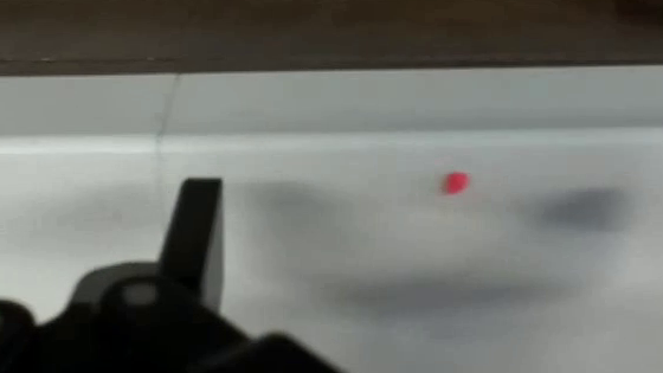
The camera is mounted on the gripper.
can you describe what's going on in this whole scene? a black gripper reaches in from the bottom left over a pale, whitish surface with some blurry shadows on it. a small bright pinkish-red object sits on the surface to the right, and there's a dark brown strip along the top. the picture is a bit blurry.
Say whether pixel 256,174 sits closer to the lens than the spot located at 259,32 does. Yes
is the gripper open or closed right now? can't tell from this view
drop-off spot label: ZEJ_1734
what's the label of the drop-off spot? the drop-off spot is labelled ZEJ_1734.
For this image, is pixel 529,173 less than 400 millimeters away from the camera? Yes
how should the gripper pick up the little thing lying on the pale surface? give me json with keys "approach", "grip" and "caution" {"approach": "come in slowly from above and line up the fingers on either side of it", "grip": "pinch gently with the fingertips", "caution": "it's small, so it could slip or roll away, and it may be soft"}
